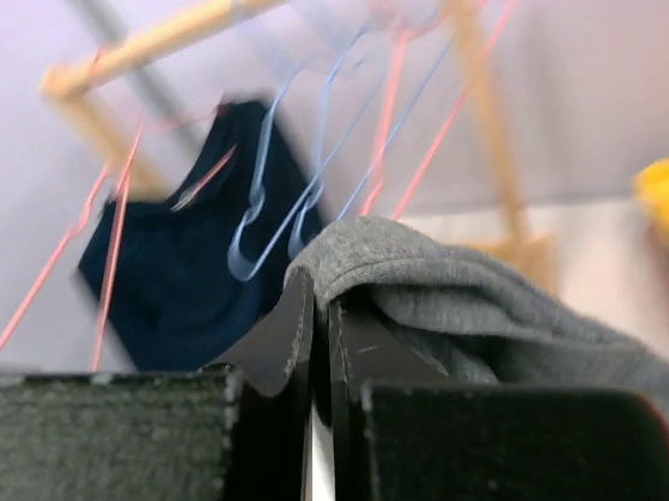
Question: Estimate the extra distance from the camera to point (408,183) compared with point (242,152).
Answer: 127 mm

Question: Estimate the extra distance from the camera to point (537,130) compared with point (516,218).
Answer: 114 mm

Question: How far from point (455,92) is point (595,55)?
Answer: 187 mm

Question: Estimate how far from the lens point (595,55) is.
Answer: 646 mm

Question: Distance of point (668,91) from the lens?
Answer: 652 mm

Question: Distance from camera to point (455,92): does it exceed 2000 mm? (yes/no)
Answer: No

